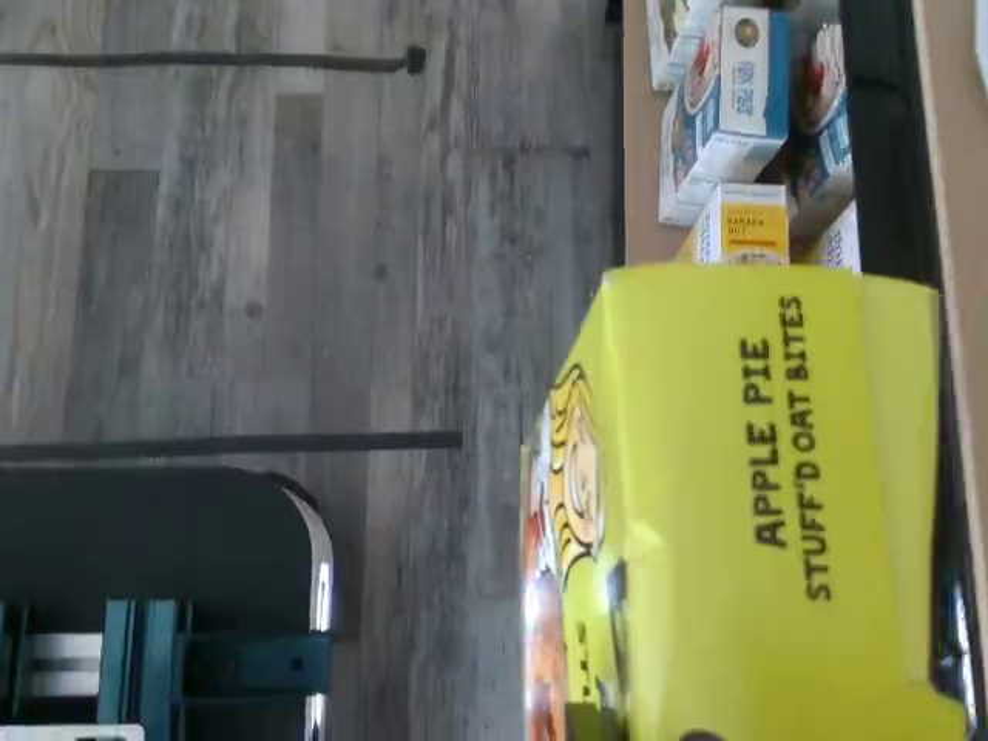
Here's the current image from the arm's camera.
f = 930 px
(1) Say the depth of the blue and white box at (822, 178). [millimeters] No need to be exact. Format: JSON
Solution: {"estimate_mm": 871}
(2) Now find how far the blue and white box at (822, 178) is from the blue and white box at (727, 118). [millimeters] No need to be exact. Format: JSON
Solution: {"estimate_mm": 130}
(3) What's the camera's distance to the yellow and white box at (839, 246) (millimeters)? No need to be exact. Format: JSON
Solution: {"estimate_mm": 833}
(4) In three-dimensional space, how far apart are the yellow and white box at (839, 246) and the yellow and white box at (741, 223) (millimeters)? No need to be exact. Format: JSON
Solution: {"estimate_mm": 106}
